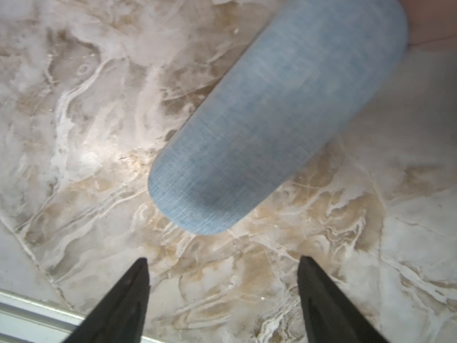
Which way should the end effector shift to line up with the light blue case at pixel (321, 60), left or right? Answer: Right.
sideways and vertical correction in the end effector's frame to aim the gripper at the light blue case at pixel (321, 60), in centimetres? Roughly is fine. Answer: Right 5 cm, up 7 cm.
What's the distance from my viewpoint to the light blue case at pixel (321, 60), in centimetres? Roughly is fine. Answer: ~11 cm.
